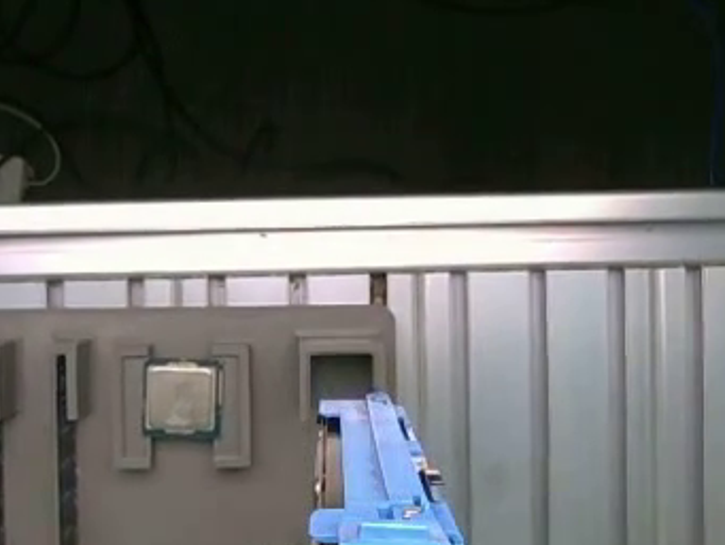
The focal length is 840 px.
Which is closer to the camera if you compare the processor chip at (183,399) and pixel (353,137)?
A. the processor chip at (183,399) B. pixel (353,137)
A. the processor chip at (183,399)
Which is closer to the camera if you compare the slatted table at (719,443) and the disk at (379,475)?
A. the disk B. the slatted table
A. the disk
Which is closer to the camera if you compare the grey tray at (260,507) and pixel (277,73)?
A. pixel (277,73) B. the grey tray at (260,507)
B. the grey tray at (260,507)
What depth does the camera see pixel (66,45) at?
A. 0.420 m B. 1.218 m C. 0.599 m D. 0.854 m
B. 1.218 m
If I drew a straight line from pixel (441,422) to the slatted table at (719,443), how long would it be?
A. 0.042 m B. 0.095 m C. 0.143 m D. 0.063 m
C. 0.143 m
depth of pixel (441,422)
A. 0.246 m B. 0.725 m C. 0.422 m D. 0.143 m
C. 0.422 m
